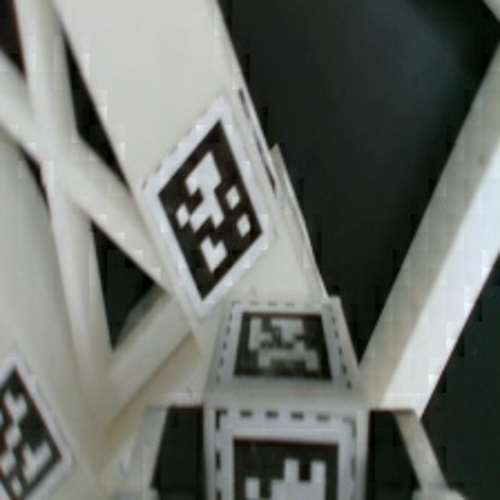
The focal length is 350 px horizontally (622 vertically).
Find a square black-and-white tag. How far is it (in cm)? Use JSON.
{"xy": [206, 199], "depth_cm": 9.0}
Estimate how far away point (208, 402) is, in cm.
6.3
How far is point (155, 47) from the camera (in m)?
0.084
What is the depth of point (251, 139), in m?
0.087
